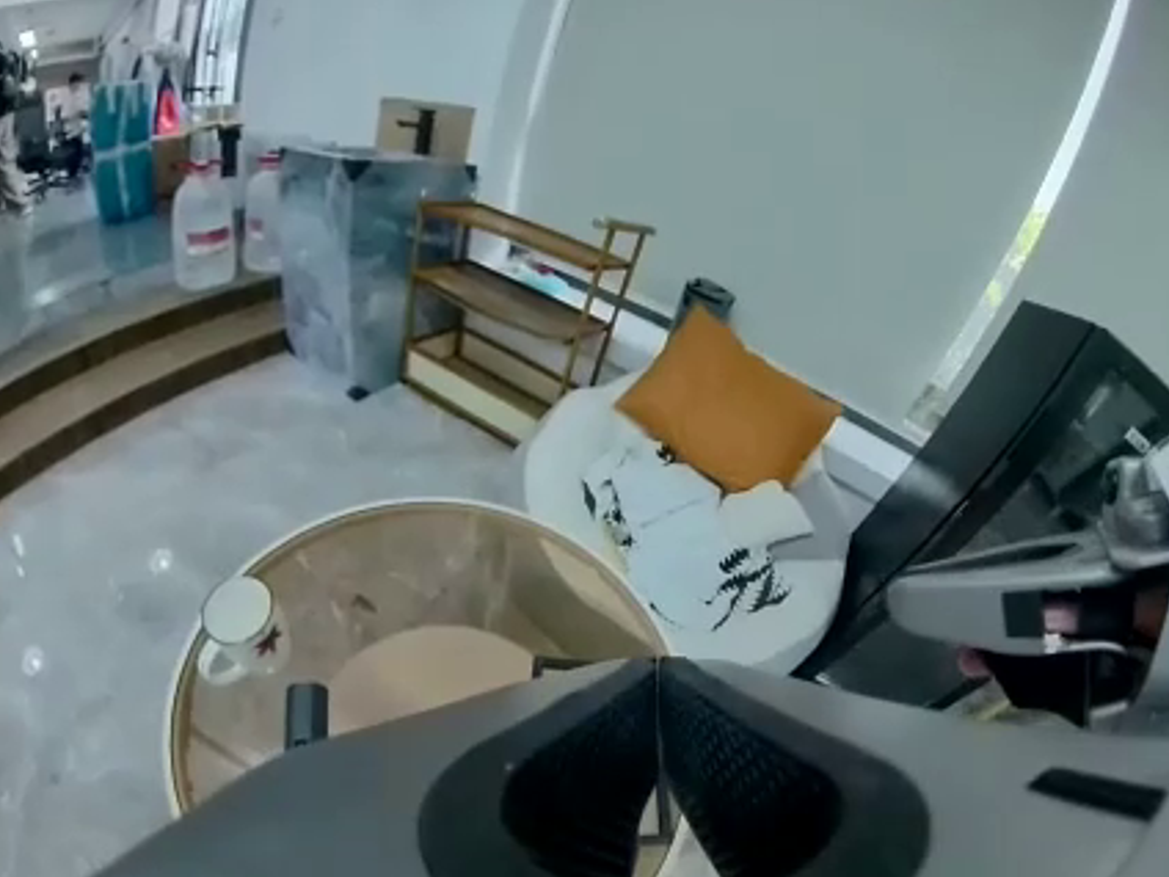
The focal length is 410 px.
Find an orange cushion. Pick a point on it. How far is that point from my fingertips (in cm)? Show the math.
Where the fingertips would meet: at (675, 647), depth ≈ 11.0 cm
Orange cushion: at (737, 417), depth ≈ 114.7 cm
Ahead = object depth - fingertip depth = 114.7 - 11.0 = 103.7 cm
Right of the fingertips ≈ 24.5 cm
Down from the fingertips ≈ -16.0 cm
Distance = √(ahead² + right² + down²) = √(103.7² + 24.5² + (-16.0)²) = 107.7 cm
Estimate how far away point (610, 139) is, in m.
1.283
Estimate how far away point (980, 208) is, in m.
0.957
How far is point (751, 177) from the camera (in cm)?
119.1
